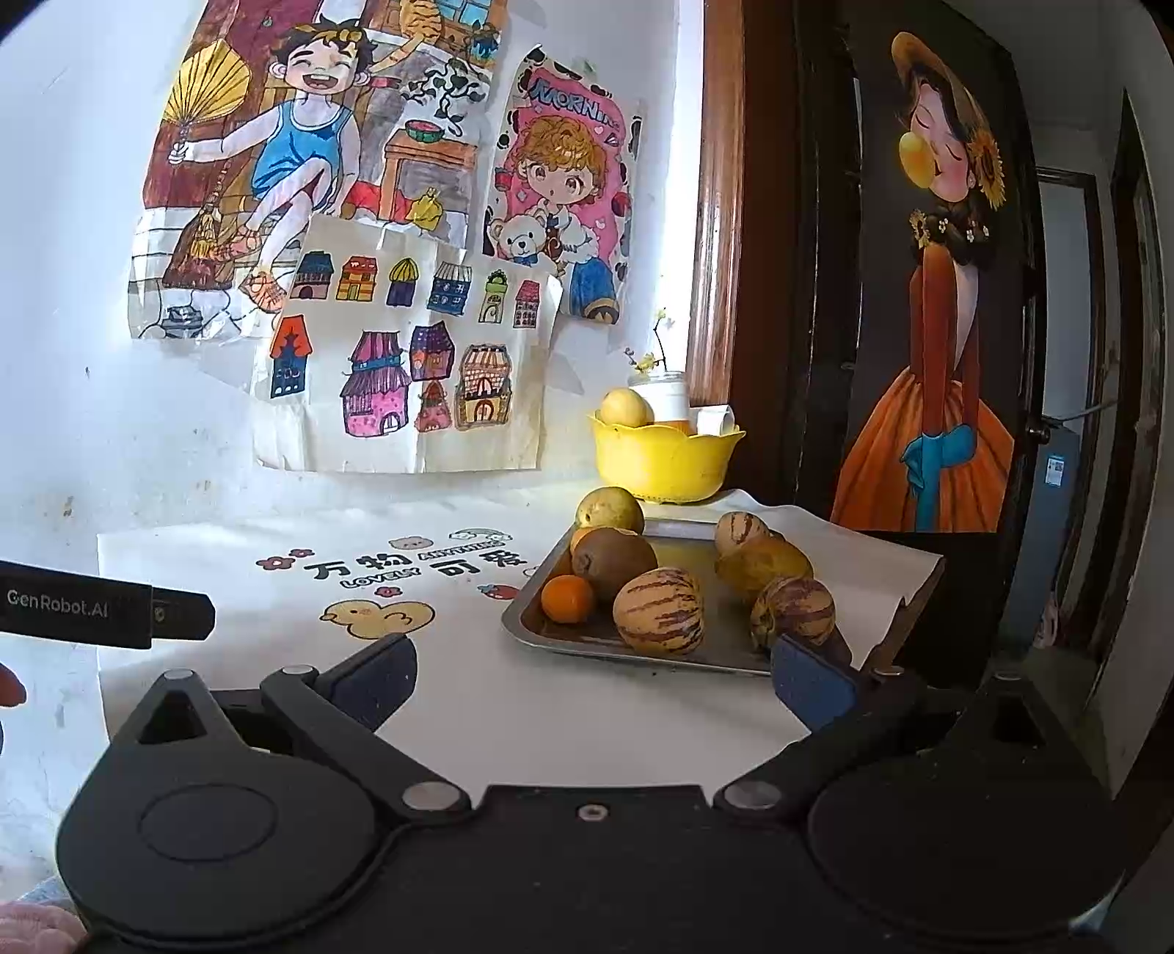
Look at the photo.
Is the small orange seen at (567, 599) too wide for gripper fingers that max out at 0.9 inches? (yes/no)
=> Yes.
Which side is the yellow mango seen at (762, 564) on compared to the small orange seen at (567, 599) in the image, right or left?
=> Right.
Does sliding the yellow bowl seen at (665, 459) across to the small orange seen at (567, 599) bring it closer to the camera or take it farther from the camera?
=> Closer.
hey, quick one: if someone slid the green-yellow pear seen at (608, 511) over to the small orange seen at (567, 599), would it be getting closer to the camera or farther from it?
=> Closer.
